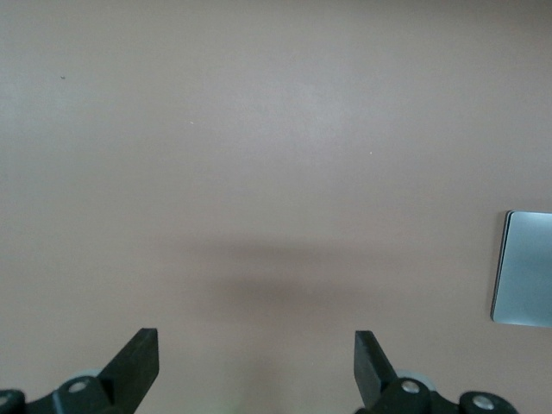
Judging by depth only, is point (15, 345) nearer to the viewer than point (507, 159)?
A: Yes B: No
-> B: No
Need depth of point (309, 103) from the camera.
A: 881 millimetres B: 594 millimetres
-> B: 594 millimetres
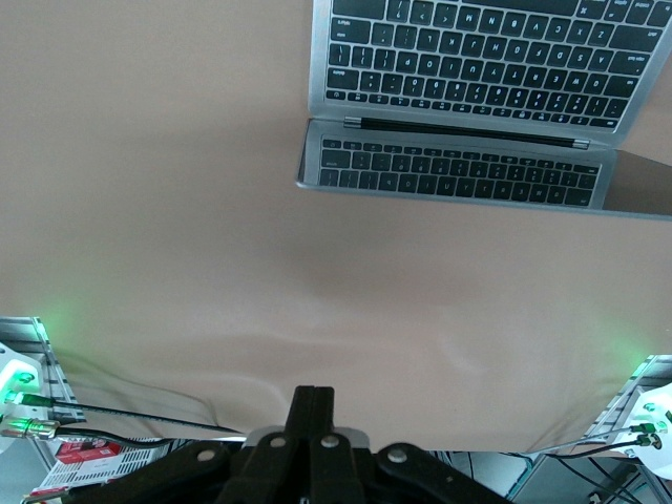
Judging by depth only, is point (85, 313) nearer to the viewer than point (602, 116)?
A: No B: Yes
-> A: No
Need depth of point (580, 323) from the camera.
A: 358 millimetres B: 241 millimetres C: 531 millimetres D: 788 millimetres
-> C: 531 millimetres
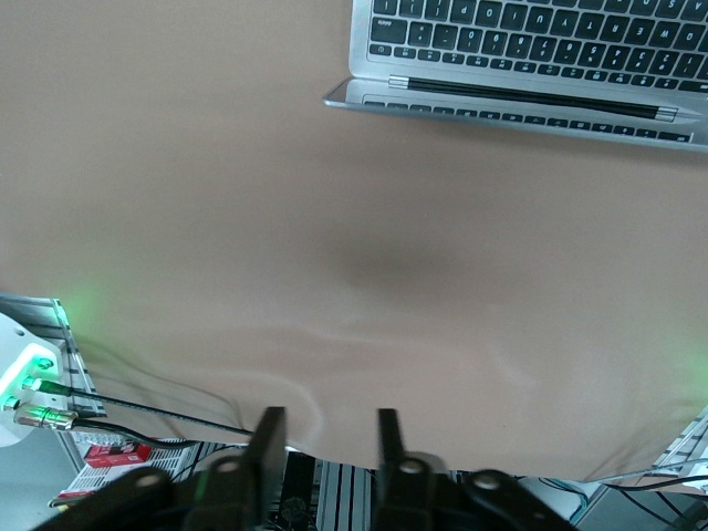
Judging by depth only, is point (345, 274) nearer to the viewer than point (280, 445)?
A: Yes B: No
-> B: No
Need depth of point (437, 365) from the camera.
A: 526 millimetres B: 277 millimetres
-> A: 526 millimetres
